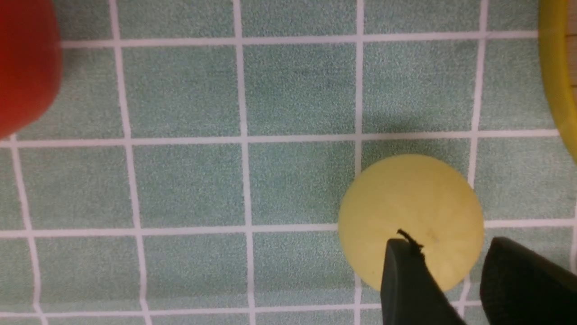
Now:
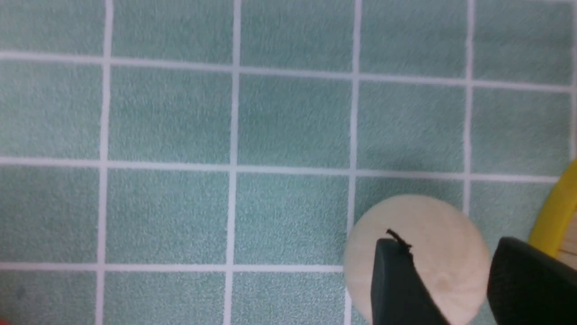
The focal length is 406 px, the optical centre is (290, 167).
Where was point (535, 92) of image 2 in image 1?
out of view
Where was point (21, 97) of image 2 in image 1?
out of view
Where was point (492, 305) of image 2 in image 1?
on the gripper
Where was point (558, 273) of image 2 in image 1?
on the gripper
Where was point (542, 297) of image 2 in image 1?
on the gripper
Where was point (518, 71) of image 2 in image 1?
out of view
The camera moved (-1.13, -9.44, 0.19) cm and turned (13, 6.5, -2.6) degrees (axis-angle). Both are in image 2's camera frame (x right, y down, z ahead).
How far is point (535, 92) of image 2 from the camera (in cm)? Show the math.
Match in image 1: out of view, so can't triangulate
Estimated depth ≈ 18.4 cm
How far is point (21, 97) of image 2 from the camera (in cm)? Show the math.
Match in image 1: out of view, so can't triangulate
Estimated depth ≈ 15.9 cm
